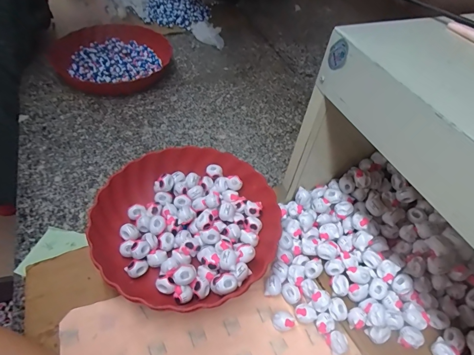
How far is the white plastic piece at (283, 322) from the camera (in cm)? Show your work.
Edges: (271, 321), (295, 321)
True span ≈ 2.8 cm
Apparent span = 295 − 271 = 24 px
Focal length ≈ 320 px
Distance = focal length × true span ÷ apparent span = 320 × 2.8 ÷ 24 = 37.3 cm
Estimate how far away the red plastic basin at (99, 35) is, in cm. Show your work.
Edges: (47, 55), (172, 55)
True span ≈ 28.6 cm
Apparent span = 172 − 47 = 125 px
Distance = focal length × true span ÷ apparent span = 320 × 28.6 ÷ 125 = 73.2 cm
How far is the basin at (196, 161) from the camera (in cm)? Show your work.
Edges: (85, 232), (280, 230)
True span ≈ 26.9 cm
Apparent span = √((280 − 85)² + (232 − 230)²) = 195 px
Distance = focal length × true span ÷ apparent span = 320 × 26.9 ÷ 195 = 44.1 cm
